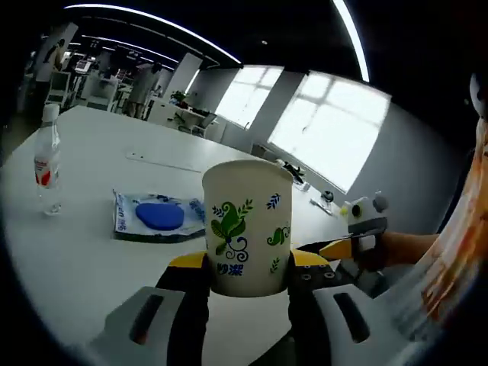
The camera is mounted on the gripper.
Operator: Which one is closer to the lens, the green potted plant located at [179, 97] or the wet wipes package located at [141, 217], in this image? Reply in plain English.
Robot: The wet wipes package is closer.
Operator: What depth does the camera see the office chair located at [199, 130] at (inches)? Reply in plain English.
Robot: It's roughly 118.5 inches from the lens.
